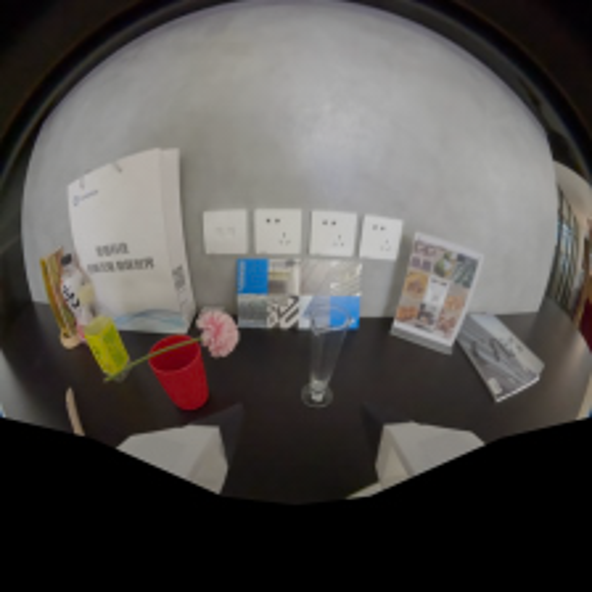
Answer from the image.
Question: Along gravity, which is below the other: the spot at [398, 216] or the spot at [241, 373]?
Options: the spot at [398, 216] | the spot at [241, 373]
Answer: the spot at [241, 373]

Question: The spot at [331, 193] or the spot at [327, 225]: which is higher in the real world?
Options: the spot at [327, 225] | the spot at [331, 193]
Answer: the spot at [331, 193]

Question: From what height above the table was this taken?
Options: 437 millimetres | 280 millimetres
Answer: 280 millimetres

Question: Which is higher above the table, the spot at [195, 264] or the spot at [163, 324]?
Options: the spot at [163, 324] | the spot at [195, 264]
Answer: the spot at [195, 264]

